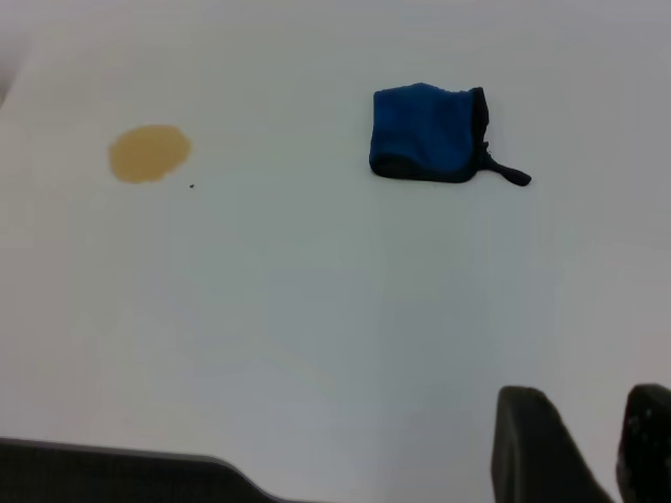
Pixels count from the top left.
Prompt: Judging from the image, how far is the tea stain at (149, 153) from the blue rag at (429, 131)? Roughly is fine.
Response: It comes to 27 cm.

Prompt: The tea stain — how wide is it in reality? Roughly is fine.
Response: Around 8 cm, I'd say.

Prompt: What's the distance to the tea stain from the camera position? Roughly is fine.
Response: I'd say 62 cm.

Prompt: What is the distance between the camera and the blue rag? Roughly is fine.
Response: It's 61 cm away.

